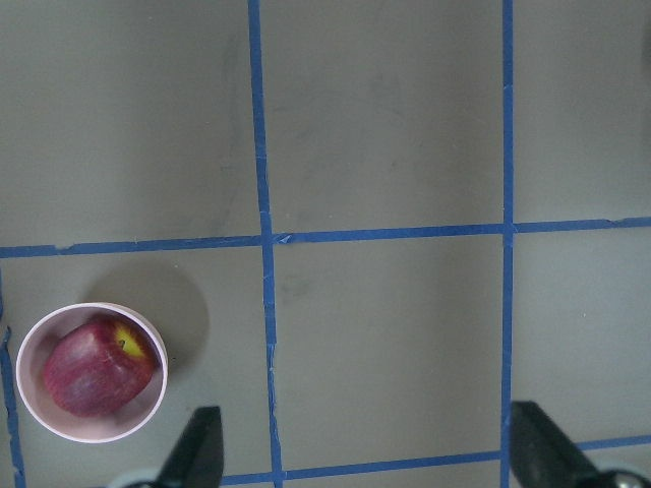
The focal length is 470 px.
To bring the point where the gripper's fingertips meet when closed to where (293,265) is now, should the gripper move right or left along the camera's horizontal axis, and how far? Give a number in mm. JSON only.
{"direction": "left", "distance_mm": 44}

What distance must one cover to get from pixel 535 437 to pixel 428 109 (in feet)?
1.190

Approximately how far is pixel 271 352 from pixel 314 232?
0.403ft

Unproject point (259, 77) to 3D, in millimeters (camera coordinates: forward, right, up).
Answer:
(422, -60, 150)

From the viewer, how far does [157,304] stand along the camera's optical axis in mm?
438

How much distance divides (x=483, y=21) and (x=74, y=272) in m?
0.439

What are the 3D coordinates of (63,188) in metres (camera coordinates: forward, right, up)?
(0.417, -0.233, 0.051)

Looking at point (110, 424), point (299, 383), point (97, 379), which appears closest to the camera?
point (97, 379)

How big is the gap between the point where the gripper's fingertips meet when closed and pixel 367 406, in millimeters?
326

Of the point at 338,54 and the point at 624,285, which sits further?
the point at 624,285

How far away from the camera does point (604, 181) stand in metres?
0.465

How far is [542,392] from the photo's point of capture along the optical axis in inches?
19.17

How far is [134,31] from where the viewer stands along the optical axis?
1.337 feet

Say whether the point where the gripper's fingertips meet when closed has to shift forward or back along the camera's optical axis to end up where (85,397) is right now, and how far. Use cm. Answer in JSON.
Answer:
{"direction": "forward", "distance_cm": 20.9}

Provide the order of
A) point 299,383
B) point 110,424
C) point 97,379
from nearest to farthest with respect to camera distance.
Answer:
point 97,379
point 110,424
point 299,383

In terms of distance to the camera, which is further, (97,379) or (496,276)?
(496,276)

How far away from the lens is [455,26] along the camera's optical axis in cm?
43.3

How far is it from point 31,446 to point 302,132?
1.281ft

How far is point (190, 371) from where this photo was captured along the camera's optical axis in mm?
449

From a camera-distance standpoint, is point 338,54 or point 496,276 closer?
point 338,54

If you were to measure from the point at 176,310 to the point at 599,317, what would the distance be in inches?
16.62

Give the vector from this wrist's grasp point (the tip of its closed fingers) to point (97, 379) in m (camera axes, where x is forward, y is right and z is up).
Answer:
(0.208, -0.192, -0.047)

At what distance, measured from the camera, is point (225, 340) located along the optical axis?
44.8 centimetres

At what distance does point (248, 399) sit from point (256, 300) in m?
0.098

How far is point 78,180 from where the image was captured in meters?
0.418

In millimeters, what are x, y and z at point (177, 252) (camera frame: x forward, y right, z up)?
(434, -137, -6)

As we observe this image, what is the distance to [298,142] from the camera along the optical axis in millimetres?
433
